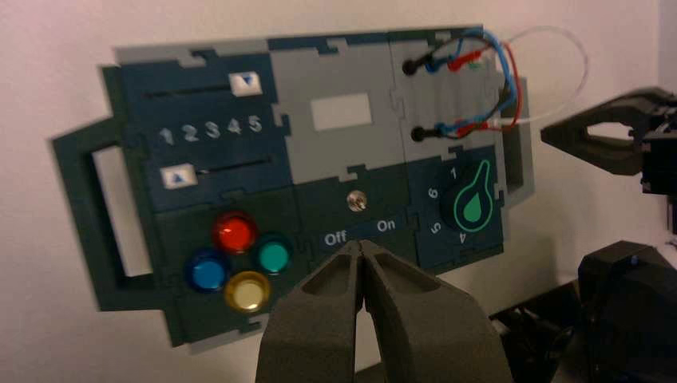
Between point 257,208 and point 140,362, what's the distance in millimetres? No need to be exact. Approximately 195 mm.
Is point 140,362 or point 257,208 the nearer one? Point 257,208.
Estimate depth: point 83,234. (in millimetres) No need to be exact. Approximately 232 mm.
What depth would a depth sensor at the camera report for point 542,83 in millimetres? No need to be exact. Approximately 443 mm.
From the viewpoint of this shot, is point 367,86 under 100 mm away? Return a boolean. False
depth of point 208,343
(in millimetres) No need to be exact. Approximately 262 mm.
